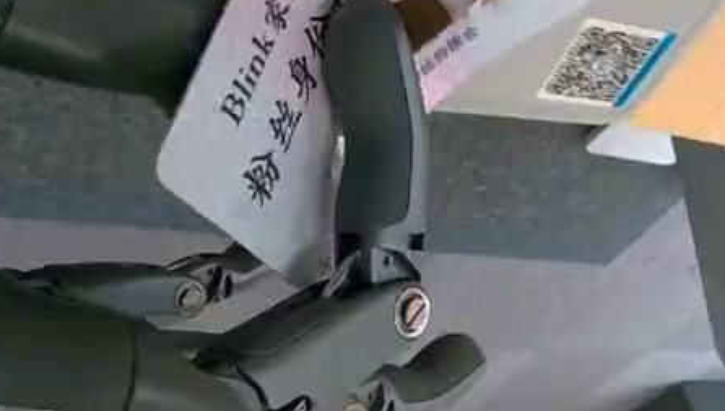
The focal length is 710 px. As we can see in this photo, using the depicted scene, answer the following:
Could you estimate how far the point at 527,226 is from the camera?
161.5cm

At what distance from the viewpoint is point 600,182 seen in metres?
1.53

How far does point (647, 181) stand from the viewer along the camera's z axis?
1574 mm

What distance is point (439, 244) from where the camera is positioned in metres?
1.59

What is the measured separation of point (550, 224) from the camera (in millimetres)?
1627

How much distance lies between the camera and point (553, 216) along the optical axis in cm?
160.5

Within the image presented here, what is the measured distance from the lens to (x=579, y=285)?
1.91 m

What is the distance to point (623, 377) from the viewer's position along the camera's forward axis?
2.52 meters

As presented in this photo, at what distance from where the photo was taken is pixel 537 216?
159.1cm
